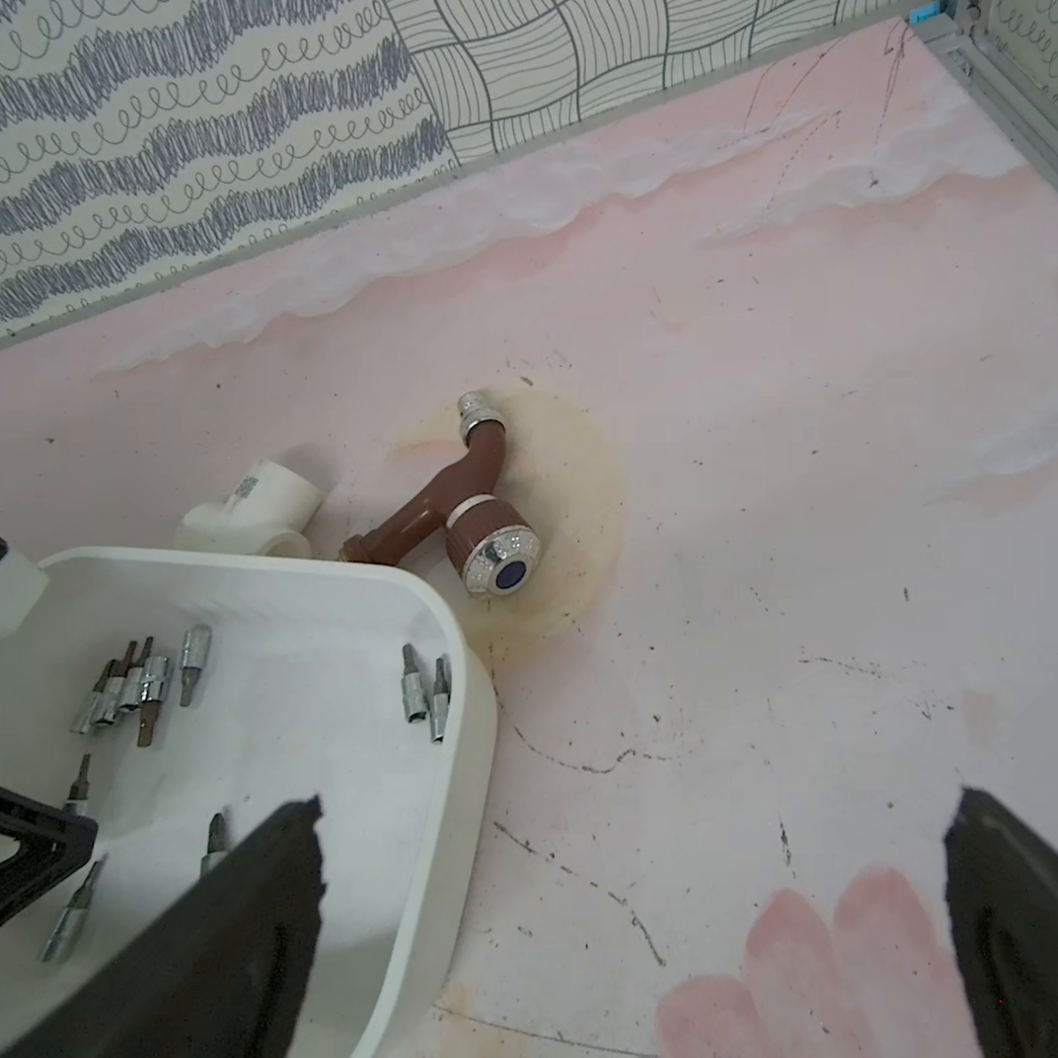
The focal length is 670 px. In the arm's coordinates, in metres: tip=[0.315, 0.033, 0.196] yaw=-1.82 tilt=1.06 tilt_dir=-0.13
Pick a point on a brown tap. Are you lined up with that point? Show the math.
Brown tap: pixel (454, 510)
Where the gripper would land if lowered vertically: (731, 890)
Gap right in the picture ≈ -0.114 m
Gap up in the picture ≈ 0.139 m
Picture right, in the arm's axes = (cos(yaw), sin(yaw)) = (cos(-1.82), sin(-1.82)) = (-0.247, -0.969)
Picture up, in the arm's axes = (-sin(yaw), cos(yaw)) = (0.969, -0.247)
Move = gap right * picture right + gap up * picture up = -0.114 * (-0.247, -0.969) + 0.139 * (0.969, -0.247) = (0.163, 0.076) m
Target = tip + move = (0.315, 0.033) + (0.163, 0.076) = (0.478, 0.109) m
Distance to move = sqrt(0.163^2 + 0.076^2) = 0.180 m
Lined up (within 0.02 m)? 0.180 >= 0.02, so no
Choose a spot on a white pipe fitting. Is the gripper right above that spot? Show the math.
White pipe fitting: pixel (254, 505)
Where the gripper would land if lowered vertically: (731, 890)
Gap right in the picture ≈ -0.220 m
Gap up in the picture ≈ 0.150 m
Picture right, in the arm's axes = (cos(yaw), sin(yaw)) = (cos(-1.82), sin(-1.82)) = (-0.247, -0.969)
Picture up, in the arm's axes = (-sin(yaw), cos(yaw)) = (0.969, -0.247)
Move = gap right * picture right + gap up * picture up = -0.220 * (-0.247, -0.969) + 0.150 * (0.969, -0.247) = (0.200, 0.176) m
Target = tip + move = (0.315, 0.033) + (0.200, 0.176) = (0.515, 0.209) m
Distance to move = sqrt(0.200^2 + 0.176^2) = 0.266 m
Lined up (within 0.02 m)? 0.266 >= 0.02, so no
